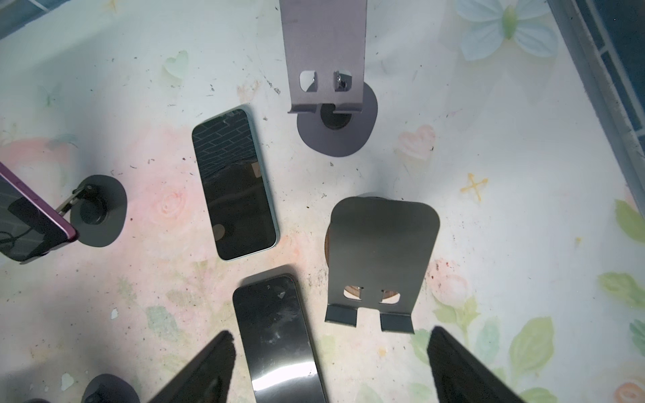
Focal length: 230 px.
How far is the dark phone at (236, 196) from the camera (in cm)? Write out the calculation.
Actual size: about 14.7 cm
Endpoints: (219, 115), (249, 253)
Size in pixels = sqrt((249 - 219)^2 + (253 - 115)^2) = 141 px
Distance from the camera = focal length * actual size / size in pixels = 230 * 14.7 / 141 = 24.0 cm
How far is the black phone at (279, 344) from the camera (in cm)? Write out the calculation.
Actual size: about 7.0 cm
Endpoints: (245, 352), (309, 337)
Size in pixels = sqrt((309 - 245)^2 + (352 - 337)^2) = 66 px
Distance from the camera = focal length * actual size / size in pixels = 230 * 7.0 / 66 = 24.4 cm
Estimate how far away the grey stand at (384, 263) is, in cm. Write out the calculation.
Actual size: about 6.7 cm
Endpoints: (329, 255), (425, 270)
Size in pixels = sqrt((425 - 329)^2 + (270 - 255)^2) = 97 px
Distance from the camera = focal length * actual size / size in pixels = 230 * 6.7 / 97 = 15.9 cm
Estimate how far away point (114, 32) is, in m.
0.295
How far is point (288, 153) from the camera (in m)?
0.249
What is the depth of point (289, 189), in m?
0.246
